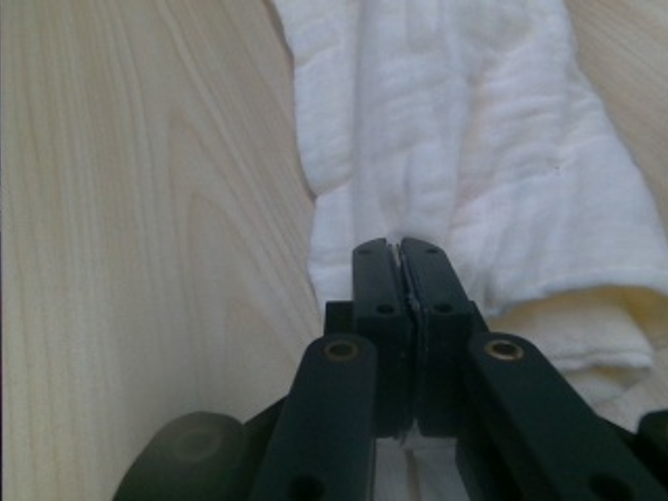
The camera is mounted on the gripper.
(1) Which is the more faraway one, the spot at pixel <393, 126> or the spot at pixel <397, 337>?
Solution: the spot at pixel <393, 126>
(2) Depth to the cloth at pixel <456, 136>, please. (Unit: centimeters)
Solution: around 10.3 centimetres
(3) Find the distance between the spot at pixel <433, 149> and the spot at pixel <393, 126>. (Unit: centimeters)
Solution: around 1.4 centimetres
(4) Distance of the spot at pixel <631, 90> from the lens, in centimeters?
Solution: around 12.7 centimetres
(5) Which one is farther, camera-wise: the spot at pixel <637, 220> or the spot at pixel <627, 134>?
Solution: the spot at pixel <627, 134>
